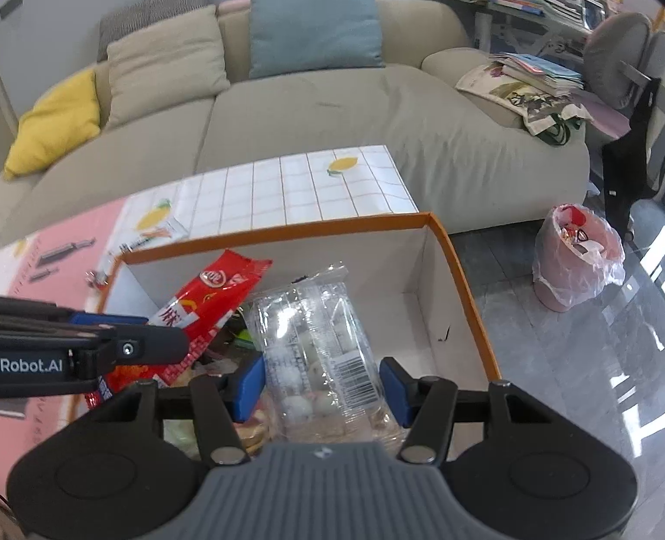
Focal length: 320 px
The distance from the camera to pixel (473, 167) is 65.1 centimetres.
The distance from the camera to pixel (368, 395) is 12.5 centimetres.
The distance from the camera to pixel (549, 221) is 66.9 centimetres.
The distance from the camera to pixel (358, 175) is 50.8 centimetres.
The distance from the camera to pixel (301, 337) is 14.0 centimetres.
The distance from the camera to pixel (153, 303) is 31.6 centimetres.
